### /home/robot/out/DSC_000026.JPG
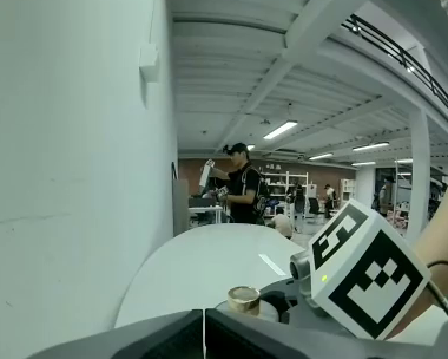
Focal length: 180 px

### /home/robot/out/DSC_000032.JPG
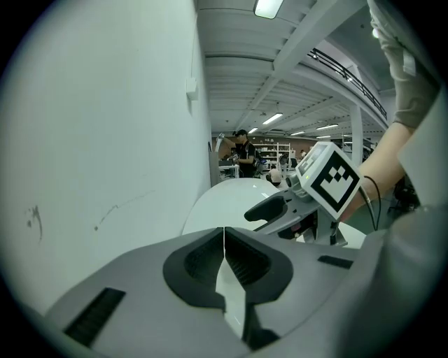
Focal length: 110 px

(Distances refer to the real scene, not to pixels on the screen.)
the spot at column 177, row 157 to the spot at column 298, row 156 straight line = 5.41 m
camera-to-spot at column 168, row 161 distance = 0.29 m
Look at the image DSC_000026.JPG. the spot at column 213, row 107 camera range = 3.40 m
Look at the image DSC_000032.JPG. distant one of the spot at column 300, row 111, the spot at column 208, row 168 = the spot at column 300, row 111
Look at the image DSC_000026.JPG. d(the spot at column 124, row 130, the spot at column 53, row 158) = 0.23 m
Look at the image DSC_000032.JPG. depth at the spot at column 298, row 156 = 4.30 m
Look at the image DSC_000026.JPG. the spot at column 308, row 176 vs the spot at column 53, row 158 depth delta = 4.69 m
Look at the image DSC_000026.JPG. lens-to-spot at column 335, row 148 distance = 4.54 m
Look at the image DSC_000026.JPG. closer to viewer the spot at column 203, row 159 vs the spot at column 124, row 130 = the spot at column 124, row 130
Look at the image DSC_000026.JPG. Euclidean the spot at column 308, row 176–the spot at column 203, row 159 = 2.86 m
